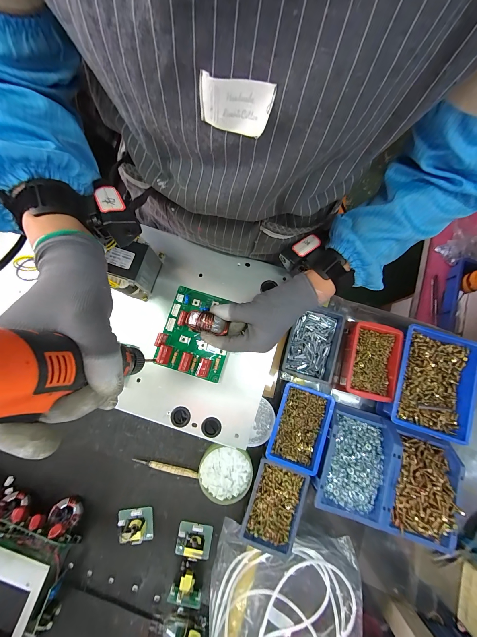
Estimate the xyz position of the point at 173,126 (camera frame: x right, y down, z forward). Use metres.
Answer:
(-0.052, -0.154, 0.199)

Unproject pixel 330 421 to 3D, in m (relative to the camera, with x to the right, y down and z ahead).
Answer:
(0.172, 0.191, 0.461)

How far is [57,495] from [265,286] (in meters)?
0.583

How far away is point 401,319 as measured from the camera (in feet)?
1.729

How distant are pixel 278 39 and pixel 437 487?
24.40 inches

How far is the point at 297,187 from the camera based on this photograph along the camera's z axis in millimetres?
258

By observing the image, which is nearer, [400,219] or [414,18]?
[414,18]

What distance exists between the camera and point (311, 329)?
52.3 cm

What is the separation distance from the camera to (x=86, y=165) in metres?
0.236

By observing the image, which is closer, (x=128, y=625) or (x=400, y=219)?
(x=400, y=219)

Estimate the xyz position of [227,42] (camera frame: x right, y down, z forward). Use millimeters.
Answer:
(-7, -167, 150)

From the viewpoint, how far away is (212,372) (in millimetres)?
367

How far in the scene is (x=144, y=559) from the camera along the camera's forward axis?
47.4 centimetres

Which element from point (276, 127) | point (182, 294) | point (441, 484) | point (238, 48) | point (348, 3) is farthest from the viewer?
point (441, 484)

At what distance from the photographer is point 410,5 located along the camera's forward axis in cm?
12.7

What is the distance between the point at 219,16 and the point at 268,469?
1.832 ft

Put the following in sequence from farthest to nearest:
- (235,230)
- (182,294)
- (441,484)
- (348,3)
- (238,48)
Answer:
(441,484), (182,294), (235,230), (238,48), (348,3)

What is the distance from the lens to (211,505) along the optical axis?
19.43 inches

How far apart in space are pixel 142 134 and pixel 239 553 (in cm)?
65.7

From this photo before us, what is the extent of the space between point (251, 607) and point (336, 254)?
0.633 metres

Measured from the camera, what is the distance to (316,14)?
136 millimetres

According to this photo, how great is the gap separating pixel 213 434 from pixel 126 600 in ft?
1.300

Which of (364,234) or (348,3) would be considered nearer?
(348,3)
